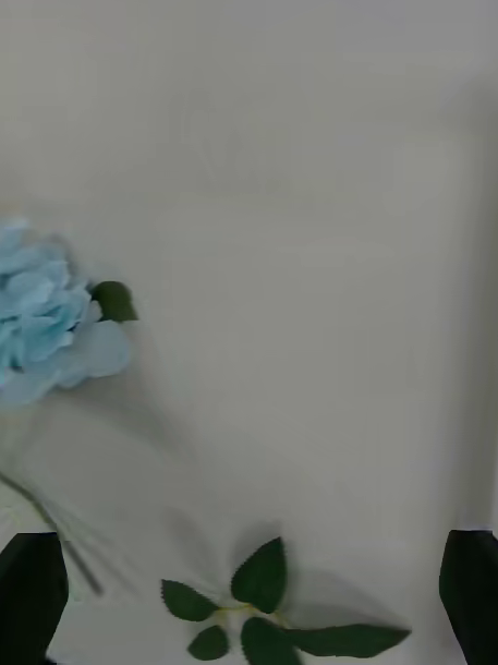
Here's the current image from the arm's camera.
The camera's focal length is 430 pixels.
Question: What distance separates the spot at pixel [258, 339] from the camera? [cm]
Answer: 26 cm

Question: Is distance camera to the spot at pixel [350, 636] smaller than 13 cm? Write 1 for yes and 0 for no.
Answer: 0

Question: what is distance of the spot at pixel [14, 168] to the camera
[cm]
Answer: 32 cm

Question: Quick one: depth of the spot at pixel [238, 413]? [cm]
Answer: 27 cm

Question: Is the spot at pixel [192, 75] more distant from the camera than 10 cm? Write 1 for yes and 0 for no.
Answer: 1

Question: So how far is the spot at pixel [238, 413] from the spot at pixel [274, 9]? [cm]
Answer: 23 cm

